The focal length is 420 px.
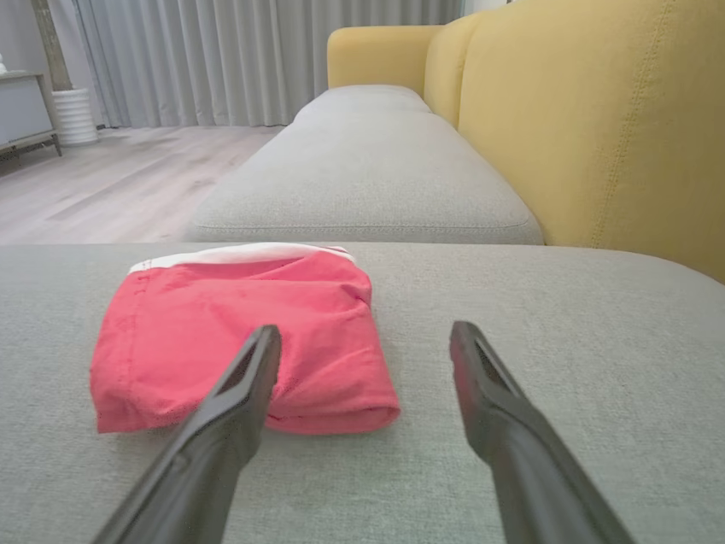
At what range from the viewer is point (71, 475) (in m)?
0.188

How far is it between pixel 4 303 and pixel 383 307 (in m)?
0.300

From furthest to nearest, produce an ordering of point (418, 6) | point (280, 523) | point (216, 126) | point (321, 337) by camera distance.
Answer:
1. point (216, 126)
2. point (418, 6)
3. point (321, 337)
4. point (280, 523)

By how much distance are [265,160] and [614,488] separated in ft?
2.706

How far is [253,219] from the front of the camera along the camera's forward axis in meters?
0.630

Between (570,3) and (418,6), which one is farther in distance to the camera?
(418,6)

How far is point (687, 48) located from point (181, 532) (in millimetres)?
628

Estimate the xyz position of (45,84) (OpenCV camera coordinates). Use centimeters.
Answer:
(-196.6, -116.2, 261.8)

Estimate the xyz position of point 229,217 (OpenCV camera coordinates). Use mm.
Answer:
(-200, -81, 637)

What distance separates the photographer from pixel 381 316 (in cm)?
30.3

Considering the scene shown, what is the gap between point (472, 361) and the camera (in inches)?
3.53

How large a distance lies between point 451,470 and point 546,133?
0.654 meters

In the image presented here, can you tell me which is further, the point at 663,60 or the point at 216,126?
the point at 216,126

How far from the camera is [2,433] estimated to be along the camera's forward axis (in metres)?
0.209

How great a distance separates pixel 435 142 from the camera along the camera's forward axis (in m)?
0.993

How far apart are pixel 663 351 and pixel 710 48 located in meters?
0.393

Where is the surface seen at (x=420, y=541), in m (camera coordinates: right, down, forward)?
(0.024, 0.111, 0.165)

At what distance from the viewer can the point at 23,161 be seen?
103.97 inches

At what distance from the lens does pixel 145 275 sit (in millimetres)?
278

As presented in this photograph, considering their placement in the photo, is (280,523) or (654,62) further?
(654,62)

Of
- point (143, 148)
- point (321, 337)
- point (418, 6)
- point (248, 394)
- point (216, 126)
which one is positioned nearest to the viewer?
point (248, 394)

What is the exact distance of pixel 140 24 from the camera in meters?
3.414

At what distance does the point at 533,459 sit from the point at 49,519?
209mm
